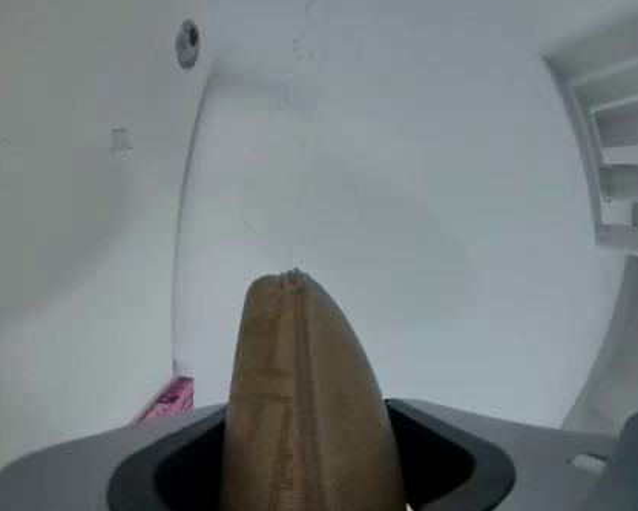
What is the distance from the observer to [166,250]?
0.317m

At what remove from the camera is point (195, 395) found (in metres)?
0.405

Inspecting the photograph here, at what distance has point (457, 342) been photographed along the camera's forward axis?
19.60 inches

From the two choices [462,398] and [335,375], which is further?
[462,398]

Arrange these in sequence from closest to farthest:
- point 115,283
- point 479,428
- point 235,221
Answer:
point 479,428 → point 115,283 → point 235,221

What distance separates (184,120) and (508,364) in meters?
0.977

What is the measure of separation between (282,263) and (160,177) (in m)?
0.237

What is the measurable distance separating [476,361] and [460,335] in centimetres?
12.1

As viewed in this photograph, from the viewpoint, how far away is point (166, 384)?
32.8cm

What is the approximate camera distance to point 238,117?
375 mm

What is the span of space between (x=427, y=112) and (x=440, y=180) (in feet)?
0.471

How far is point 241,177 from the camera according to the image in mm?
387

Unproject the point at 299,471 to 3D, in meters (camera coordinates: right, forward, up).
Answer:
(-0.005, 0.048, -0.060)

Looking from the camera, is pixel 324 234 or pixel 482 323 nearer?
pixel 324 234

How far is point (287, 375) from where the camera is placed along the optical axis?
6.8cm

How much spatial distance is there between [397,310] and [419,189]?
0.250 metres

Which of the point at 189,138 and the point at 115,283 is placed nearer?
the point at 115,283

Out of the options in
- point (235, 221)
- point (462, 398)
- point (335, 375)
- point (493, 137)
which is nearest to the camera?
point (335, 375)

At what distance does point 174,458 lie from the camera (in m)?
0.041

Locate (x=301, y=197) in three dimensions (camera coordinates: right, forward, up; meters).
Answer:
(-0.031, 0.408, 0.103)

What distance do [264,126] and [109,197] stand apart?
281mm

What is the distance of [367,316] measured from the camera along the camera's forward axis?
450 millimetres

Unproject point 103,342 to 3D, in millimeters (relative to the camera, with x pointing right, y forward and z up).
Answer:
(-234, 183, -86)
